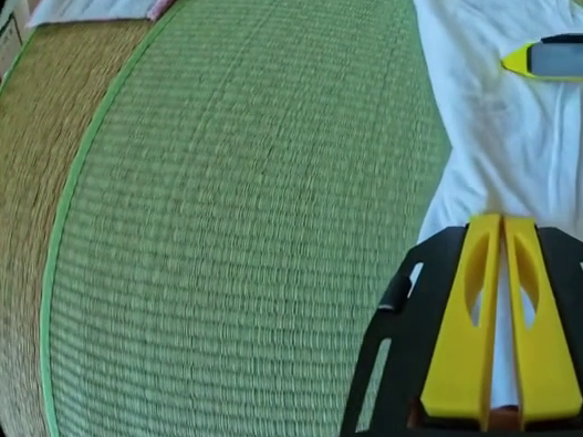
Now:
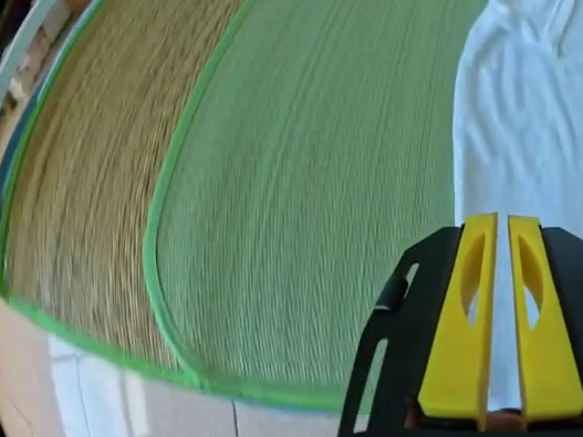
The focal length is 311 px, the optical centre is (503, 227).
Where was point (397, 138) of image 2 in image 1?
out of view
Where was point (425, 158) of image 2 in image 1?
out of view
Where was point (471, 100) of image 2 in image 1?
hidden
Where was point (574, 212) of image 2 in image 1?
out of view
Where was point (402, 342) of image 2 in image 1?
on the gripper
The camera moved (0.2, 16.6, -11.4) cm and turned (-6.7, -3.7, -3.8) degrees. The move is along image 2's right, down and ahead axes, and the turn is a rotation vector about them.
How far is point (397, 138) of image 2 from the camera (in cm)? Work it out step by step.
In image 1: out of view, so can't triangulate
Depth ≈ 23.4 cm
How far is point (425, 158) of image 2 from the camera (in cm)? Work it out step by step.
In image 1: out of view, so can't triangulate
Depth ≈ 24.1 cm
